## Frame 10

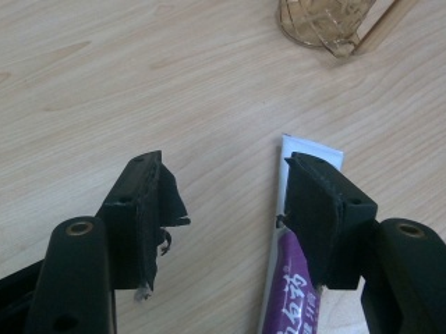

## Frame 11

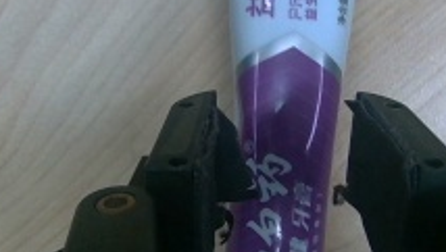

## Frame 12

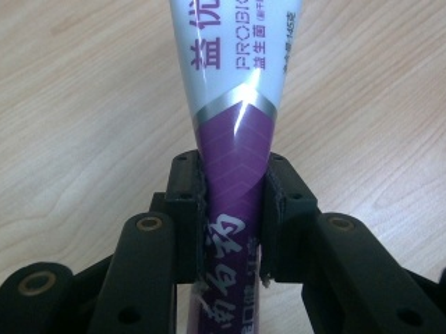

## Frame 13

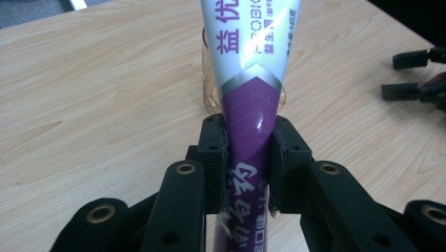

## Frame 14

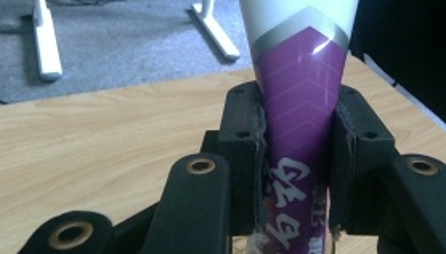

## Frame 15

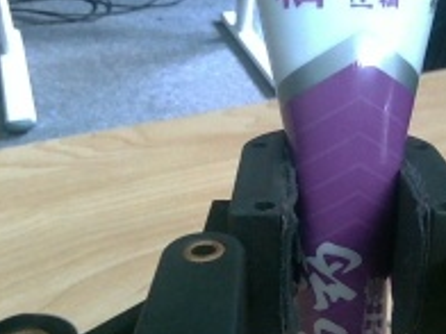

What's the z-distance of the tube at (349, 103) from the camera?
Estimated at 3.2 inches.
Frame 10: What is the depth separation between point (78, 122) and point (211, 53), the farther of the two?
About 1.3 inches.
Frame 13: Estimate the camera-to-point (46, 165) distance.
Close to 9.2 inches.
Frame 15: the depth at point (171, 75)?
About 60.8 inches.
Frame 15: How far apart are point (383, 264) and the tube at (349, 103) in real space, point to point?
My estimate is 1.2 inches.
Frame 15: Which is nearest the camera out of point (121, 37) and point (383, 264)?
It looks like point (383, 264) is nearer.
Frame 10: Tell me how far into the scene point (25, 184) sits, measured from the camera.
7.9 inches, roughly.
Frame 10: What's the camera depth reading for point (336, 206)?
3.0 inches.
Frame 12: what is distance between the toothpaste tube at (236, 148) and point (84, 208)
approx 5.5 inches
